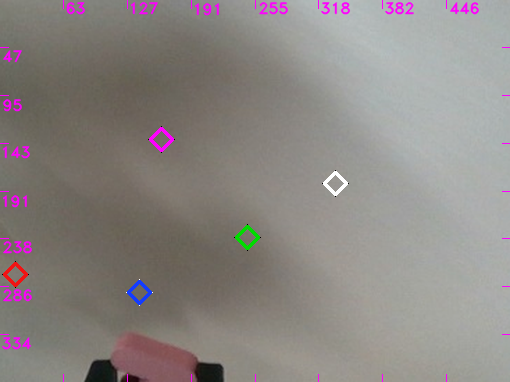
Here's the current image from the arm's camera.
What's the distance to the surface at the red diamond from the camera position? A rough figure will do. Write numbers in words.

twenty centimetres

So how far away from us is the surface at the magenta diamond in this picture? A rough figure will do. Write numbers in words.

eighteen centimetres

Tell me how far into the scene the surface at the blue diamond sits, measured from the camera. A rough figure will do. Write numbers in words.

twenty centimetres

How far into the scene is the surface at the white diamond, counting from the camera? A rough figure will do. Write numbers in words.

nineteen centimetres

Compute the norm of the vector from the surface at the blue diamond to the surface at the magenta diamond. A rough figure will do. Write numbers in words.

six centimetres

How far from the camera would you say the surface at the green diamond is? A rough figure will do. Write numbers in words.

twenty centimetres

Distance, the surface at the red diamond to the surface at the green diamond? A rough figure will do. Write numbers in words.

nine centimetres

